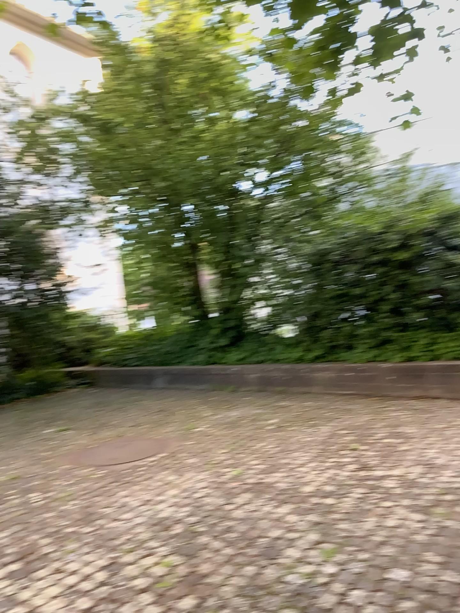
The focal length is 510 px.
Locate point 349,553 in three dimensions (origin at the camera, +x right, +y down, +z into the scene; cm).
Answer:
(58, 121, 244)

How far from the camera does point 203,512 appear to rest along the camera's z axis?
3035 millimetres

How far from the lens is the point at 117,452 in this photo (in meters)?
4.39

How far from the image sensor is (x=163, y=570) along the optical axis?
2.44m

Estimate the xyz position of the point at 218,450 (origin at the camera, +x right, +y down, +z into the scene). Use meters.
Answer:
(-0.09, 1.24, 4.21)

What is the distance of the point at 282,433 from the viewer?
14.8 feet

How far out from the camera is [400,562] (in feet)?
7.62

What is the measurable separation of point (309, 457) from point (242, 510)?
96 cm

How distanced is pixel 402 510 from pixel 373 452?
974 mm

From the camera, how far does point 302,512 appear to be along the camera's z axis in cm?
291

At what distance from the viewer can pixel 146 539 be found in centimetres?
277

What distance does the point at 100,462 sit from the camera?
4156 mm

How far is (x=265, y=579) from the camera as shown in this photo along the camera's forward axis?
7.51ft

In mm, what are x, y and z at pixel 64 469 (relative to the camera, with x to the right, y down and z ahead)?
(-1304, 1346, 4059)
